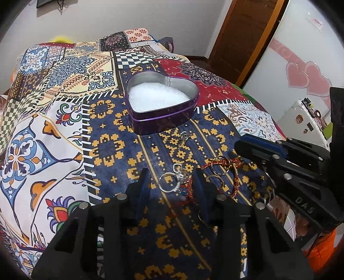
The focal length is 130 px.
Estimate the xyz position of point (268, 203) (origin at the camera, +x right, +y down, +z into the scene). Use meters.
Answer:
(0.114, 0.077, 0.113)

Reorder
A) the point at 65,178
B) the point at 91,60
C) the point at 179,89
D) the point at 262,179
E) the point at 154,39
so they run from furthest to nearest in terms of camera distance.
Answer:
the point at 154,39, the point at 91,60, the point at 179,89, the point at 262,179, the point at 65,178

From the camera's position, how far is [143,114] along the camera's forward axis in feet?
0.431

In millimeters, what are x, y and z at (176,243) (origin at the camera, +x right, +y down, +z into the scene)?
(3, 88, 85)

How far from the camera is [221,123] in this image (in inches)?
6.84

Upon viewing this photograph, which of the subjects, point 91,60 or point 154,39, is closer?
point 91,60

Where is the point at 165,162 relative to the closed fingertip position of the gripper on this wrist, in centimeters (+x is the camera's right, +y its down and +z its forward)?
(-0.8, -1.0, 0.6)

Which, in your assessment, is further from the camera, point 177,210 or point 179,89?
point 179,89

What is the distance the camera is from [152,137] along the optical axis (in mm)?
154

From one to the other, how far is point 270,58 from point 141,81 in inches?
44.12

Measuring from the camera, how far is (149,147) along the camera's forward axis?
14.4 centimetres

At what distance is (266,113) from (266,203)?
0.185m

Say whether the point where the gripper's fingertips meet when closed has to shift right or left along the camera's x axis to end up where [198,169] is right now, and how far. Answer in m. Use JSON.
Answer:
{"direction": "right", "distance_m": 0.024}

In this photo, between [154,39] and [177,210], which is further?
[154,39]

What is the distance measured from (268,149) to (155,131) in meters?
0.126

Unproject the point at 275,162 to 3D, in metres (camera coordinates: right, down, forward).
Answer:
(0.089, 0.021, 0.087)

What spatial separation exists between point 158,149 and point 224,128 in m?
0.094

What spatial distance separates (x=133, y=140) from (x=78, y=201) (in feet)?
0.297

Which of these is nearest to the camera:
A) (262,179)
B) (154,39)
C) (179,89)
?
(262,179)

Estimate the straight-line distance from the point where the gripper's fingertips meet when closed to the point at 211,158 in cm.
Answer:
5.0

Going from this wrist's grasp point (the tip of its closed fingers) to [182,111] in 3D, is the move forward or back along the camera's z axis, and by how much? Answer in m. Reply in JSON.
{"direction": "forward", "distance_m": 0.020}

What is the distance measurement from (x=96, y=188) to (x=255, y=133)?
215 mm

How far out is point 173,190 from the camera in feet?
0.391

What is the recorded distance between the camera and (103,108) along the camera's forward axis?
0.170 meters

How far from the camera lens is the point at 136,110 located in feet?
0.473

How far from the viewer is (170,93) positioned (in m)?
0.180

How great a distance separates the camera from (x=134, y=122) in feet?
0.453
